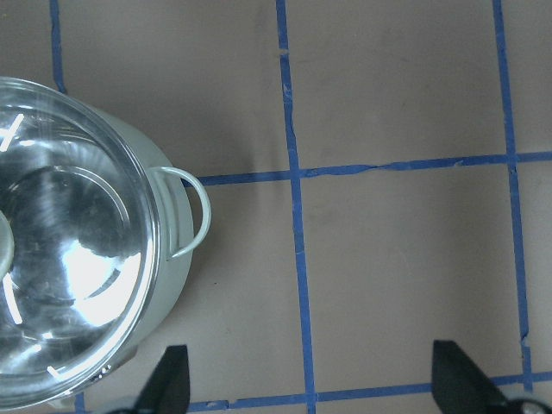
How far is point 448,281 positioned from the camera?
1.395 feet

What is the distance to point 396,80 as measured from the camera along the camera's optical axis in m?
0.436

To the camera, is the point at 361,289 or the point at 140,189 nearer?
the point at 140,189

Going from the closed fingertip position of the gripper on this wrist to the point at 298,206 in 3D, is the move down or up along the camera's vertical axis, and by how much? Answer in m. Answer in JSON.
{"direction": "up", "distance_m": 0.058}

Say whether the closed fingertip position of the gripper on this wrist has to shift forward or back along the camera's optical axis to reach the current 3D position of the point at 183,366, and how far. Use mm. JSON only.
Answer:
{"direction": "back", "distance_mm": 22}

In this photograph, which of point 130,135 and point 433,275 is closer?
point 130,135

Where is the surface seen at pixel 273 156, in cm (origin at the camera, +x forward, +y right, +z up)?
(43.5, -0.4, 5.5)

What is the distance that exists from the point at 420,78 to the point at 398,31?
5.7 cm

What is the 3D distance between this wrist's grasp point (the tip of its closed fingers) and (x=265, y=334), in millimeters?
278

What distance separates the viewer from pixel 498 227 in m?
0.427

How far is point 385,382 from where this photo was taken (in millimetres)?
421

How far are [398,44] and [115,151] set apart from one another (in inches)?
12.57

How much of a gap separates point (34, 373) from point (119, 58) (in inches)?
12.74

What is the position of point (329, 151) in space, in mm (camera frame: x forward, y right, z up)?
(434, 55, 60)

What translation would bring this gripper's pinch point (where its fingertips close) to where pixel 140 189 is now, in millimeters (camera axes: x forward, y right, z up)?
(134, -113, 71)

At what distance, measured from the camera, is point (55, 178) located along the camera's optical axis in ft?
1.219

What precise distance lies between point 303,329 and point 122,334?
193 mm

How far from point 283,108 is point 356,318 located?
9.42 inches

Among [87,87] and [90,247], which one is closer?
[90,247]

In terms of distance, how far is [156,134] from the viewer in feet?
1.437

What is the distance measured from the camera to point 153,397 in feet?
0.365

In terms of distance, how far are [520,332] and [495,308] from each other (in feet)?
0.120

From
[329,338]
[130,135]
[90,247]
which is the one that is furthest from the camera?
[329,338]

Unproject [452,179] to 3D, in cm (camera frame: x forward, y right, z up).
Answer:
(43.0, 18.7, 2.9)

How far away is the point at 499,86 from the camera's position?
43.4 cm

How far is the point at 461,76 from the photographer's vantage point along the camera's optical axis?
43.5cm

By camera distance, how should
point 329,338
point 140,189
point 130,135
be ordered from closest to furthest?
point 140,189 → point 130,135 → point 329,338
